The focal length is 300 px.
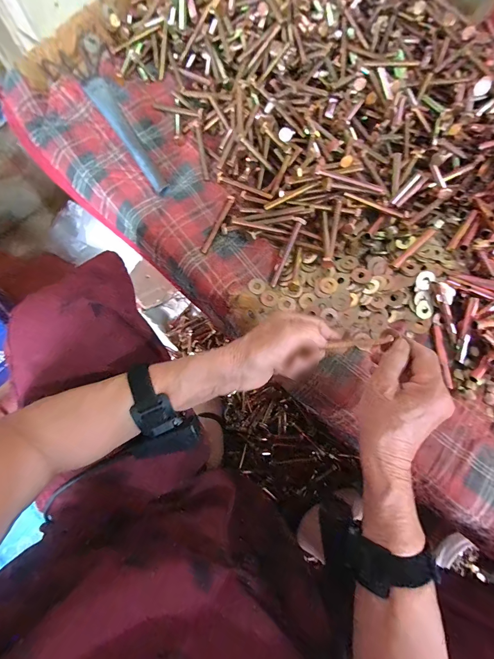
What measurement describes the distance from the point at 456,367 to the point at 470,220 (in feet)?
0.680

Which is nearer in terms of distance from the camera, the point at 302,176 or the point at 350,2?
the point at 302,176

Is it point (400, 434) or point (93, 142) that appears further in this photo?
point (93, 142)

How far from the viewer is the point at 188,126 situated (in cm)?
50.7

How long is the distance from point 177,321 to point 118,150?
446 mm

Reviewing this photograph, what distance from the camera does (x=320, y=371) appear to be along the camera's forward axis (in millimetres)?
384

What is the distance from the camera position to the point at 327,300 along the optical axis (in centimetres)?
41.1

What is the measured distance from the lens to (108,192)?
18.26 inches

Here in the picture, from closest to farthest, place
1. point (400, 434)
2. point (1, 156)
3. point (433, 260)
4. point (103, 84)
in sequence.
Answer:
point (400, 434), point (433, 260), point (103, 84), point (1, 156)

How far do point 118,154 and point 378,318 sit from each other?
0.478 metres

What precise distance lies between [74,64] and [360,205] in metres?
0.541

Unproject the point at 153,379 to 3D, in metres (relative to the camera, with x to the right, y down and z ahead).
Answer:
(-0.088, 0.047, 0.281)

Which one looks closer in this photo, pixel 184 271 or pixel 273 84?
pixel 184 271

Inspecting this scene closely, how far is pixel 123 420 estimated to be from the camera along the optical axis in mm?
276

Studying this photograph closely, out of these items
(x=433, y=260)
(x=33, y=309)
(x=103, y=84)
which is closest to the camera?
(x=33, y=309)

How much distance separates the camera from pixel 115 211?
0.466 metres

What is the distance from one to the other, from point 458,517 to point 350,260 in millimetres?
338

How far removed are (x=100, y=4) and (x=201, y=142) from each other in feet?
0.997

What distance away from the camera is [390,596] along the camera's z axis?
0.787ft

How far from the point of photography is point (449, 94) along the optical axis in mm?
529

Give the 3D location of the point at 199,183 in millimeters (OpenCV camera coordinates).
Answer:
(-76, -232, 475)

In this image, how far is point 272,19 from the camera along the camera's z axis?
1.580 ft

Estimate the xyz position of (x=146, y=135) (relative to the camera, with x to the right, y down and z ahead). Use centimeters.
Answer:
(-16.7, -32.0, 49.3)
